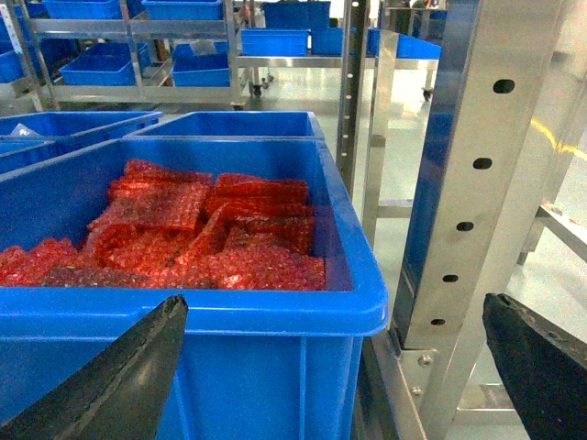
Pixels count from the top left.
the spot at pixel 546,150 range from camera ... 252 mm
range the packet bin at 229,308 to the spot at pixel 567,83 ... 243 mm
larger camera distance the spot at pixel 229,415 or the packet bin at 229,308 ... the spot at pixel 229,415
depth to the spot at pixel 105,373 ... 70 mm
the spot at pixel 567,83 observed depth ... 228 mm
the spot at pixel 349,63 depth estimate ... 836 mm
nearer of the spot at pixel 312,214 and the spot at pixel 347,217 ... the spot at pixel 347,217
